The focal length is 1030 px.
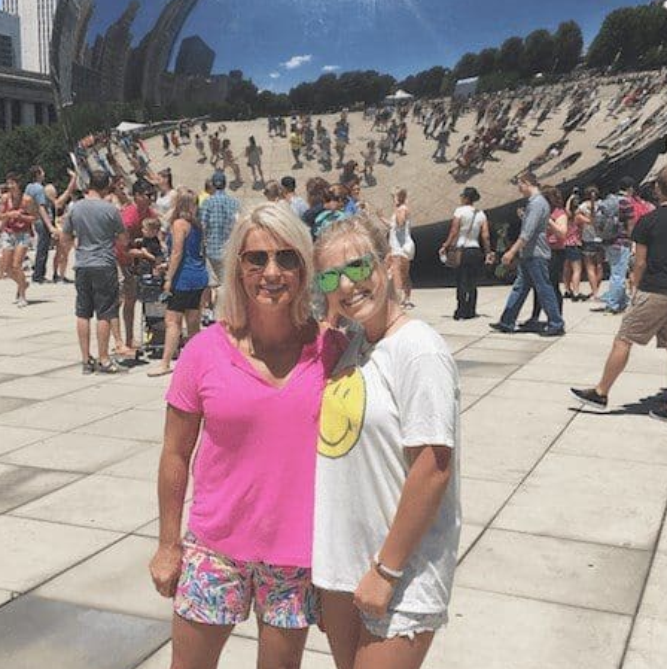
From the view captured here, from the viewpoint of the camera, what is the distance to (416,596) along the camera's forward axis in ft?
7.46

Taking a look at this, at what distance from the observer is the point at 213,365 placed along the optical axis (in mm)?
2455

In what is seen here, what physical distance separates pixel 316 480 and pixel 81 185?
13367 mm

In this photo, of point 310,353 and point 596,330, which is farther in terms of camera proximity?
point 596,330

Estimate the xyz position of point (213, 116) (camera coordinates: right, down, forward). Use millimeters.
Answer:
(-1361, -2469, 11627)

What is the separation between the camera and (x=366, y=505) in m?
2.31

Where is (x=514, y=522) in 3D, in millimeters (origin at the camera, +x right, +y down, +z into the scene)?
(869, 902, 4964)

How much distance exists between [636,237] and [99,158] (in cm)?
840

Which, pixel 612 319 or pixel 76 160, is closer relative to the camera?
pixel 612 319

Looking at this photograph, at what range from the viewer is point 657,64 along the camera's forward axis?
12609 millimetres

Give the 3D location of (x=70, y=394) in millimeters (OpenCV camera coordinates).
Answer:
(-2020, 458, 7879)

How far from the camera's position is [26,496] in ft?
17.5

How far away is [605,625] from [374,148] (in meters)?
8.58

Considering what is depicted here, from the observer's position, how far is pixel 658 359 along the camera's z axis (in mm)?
9135

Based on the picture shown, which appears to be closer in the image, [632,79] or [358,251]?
[358,251]

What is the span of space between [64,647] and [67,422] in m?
3.46

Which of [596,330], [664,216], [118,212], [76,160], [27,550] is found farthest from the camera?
[76,160]

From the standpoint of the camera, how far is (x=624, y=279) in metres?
12.3

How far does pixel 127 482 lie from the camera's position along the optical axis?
18.3ft

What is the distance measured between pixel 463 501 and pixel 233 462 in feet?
9.71

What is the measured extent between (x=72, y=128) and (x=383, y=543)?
12.6 meters

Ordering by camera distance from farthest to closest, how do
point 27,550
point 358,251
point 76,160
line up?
point 76,160, point 27,550, point 358,251

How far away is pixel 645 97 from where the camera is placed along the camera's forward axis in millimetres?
12823
